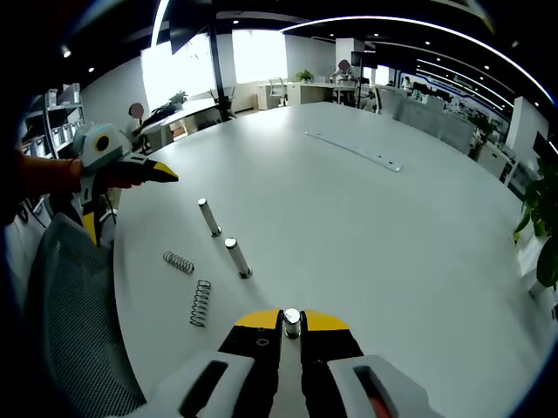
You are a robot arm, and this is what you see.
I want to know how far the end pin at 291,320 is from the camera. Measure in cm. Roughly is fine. Along the camera's viewing axis, the end pin at 291,320 is 10 cm out.
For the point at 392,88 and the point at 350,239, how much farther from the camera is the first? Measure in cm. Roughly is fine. The additional distance from the camera to the point at 392,88, beyond the point at 350,239, is 93 cm.
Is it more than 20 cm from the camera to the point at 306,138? yep
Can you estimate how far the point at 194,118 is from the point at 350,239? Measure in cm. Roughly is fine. The 3D distance between the point at 350,239 and the point at 194,118 comes to 287 cm.
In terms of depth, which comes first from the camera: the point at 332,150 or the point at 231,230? For the point at 332,150 versus the point at 231,230, closer to the camera is the point at 231,230.
